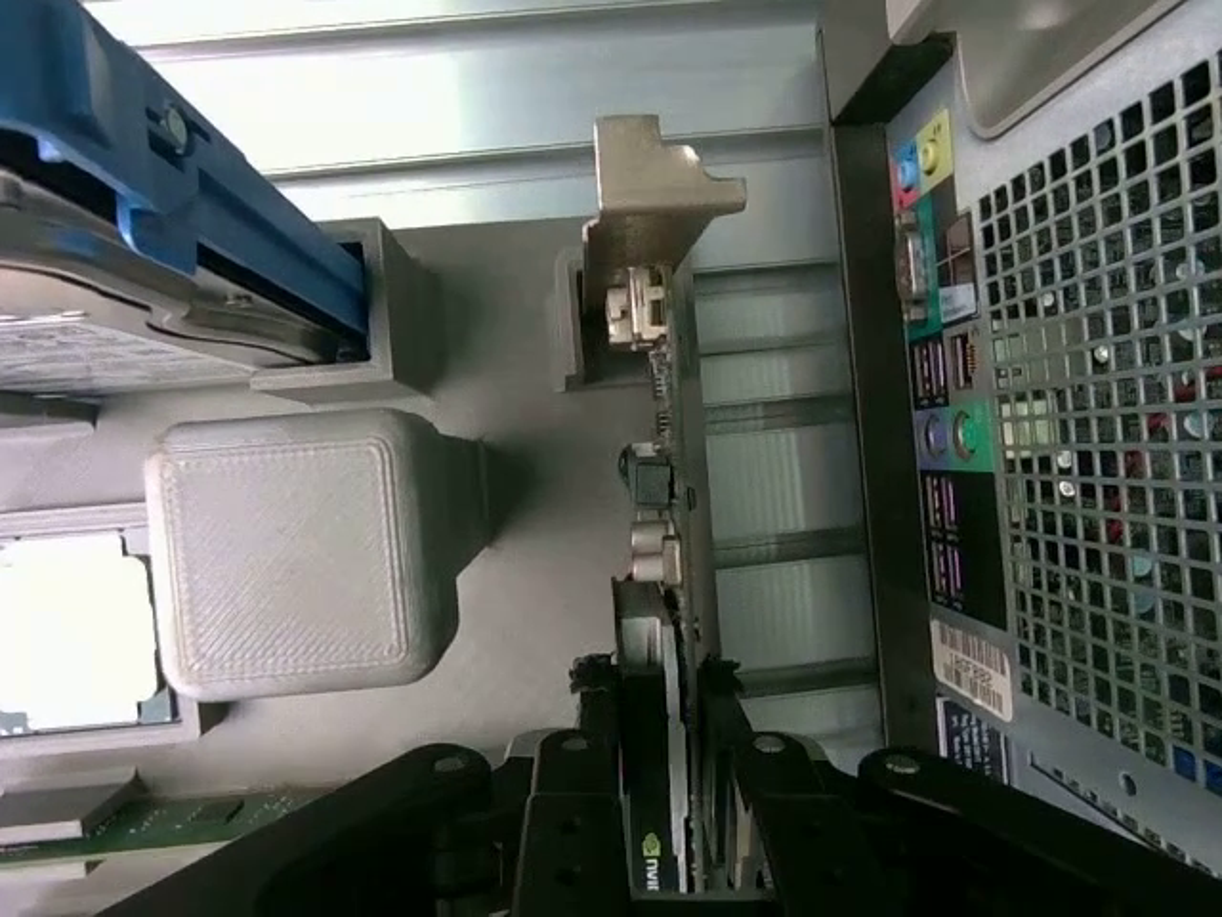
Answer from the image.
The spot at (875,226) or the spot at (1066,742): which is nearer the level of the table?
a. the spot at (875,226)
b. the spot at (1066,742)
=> a.
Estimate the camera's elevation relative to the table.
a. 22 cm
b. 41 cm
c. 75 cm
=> a.
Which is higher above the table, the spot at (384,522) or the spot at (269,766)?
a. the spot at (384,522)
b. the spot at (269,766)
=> a.
